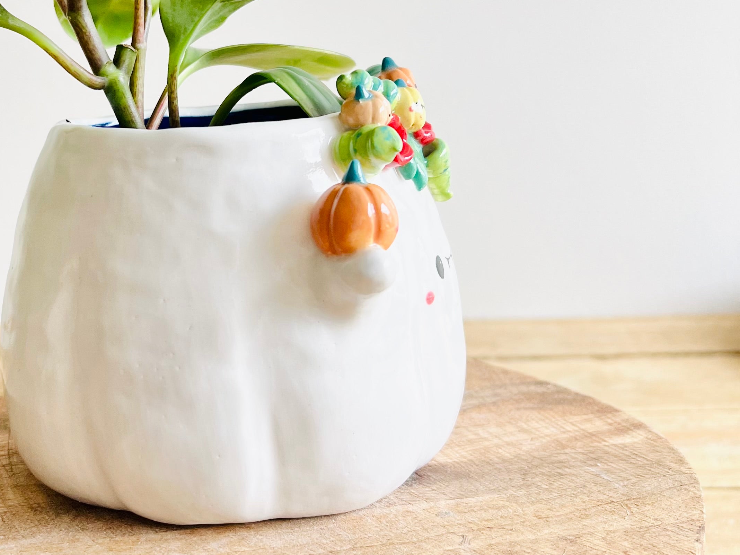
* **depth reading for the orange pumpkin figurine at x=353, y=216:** 0.461 m
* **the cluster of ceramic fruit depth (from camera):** 0.480 m
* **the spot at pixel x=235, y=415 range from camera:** 0.468 m
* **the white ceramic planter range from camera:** 0.467 m
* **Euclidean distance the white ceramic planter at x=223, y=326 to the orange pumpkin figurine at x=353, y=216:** 0.043 m
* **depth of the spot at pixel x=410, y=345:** 0.488 m
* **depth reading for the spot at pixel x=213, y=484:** 0.473 m
